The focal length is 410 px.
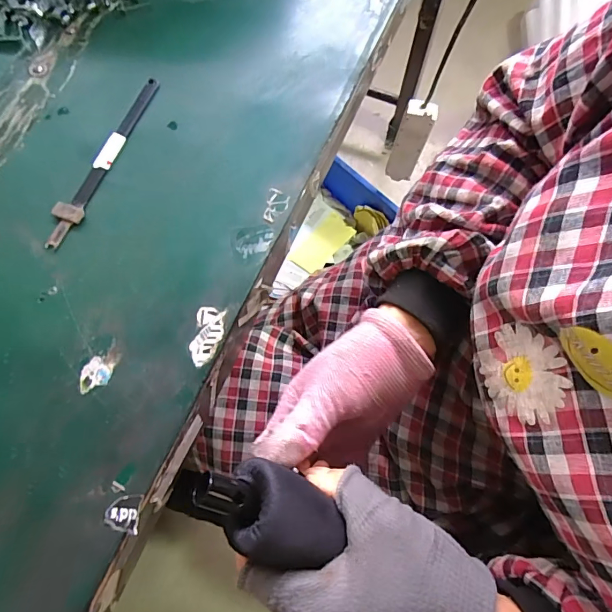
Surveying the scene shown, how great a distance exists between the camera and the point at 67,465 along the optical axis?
0.27 m

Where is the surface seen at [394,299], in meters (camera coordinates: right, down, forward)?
(0.060, -0.004, 0.282)

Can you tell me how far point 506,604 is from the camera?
0.20 meters

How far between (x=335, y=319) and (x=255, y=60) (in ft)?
0.84

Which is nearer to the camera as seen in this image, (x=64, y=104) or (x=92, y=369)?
(x=92, y=369)

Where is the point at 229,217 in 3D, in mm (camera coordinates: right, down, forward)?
(-61, -70, 330)

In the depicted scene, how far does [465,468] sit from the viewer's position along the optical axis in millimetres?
309

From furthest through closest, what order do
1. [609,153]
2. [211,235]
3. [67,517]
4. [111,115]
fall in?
1. [111,115]
2. [211,235]
3. [67,517]
4. [609,153]

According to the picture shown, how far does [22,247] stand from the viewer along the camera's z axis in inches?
12.53

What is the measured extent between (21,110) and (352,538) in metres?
0.42

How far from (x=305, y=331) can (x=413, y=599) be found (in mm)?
292

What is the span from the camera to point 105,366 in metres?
0.29

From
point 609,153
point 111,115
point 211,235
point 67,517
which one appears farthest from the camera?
point 111,115

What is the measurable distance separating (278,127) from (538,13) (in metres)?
1.33

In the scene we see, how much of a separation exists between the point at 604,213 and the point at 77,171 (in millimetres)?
364

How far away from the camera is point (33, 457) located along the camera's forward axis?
0.27m

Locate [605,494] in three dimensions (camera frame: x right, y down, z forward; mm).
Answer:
(123, 78, 171)

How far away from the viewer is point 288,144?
0.36 meters

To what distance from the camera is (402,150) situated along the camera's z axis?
762 mm

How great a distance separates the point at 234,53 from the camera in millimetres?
390

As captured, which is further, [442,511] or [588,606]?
[442,511]

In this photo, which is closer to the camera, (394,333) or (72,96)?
(394,333)

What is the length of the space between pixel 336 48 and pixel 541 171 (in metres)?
0.22
